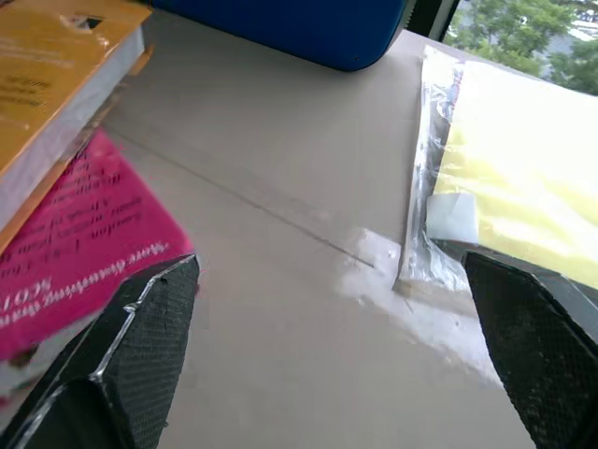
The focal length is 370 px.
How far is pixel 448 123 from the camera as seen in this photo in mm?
281

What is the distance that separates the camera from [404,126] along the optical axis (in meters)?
0.273

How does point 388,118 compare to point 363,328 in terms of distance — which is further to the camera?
point 388,118

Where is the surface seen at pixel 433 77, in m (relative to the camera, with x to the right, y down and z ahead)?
(0.127, -0.134, 0.331)

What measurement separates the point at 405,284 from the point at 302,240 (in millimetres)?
55

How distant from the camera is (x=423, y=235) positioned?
0.665 ft

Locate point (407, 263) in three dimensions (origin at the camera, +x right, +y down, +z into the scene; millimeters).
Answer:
(59, 20, 189)

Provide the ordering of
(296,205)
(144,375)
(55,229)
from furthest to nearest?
(296,205)
(55,229)
(144,375)

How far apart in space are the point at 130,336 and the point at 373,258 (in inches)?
5.56

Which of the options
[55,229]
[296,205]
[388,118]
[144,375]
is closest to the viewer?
[144,375]

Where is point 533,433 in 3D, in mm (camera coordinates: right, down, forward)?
(46, 40, 70)

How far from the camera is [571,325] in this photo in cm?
6.2

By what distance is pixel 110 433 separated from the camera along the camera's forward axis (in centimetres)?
5.9

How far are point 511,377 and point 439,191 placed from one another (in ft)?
0.543

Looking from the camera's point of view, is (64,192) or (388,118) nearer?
(64,192)

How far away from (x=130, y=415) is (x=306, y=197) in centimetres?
15.6

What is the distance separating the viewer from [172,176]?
0.199 meters

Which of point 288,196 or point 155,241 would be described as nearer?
point 155,241

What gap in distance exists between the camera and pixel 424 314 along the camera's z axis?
17.1cm

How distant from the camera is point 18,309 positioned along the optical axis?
12.0cm

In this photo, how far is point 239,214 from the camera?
7.47 inches

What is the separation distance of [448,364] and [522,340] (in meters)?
0.091
